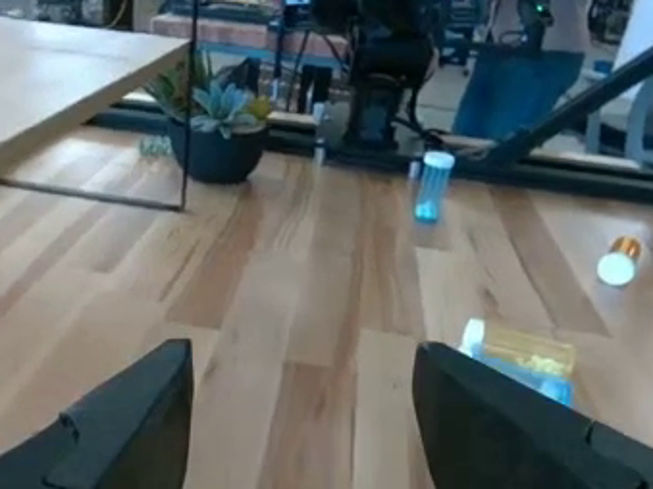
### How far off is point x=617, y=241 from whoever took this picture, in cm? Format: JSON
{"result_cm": 55.8}

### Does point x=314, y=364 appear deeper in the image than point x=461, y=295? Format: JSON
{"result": false}

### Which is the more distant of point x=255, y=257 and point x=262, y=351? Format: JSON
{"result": "point x=255, y=257"}

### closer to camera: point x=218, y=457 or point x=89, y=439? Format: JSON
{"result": "point x=89, y=439"}

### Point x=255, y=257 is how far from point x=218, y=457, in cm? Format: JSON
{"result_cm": 21.4}

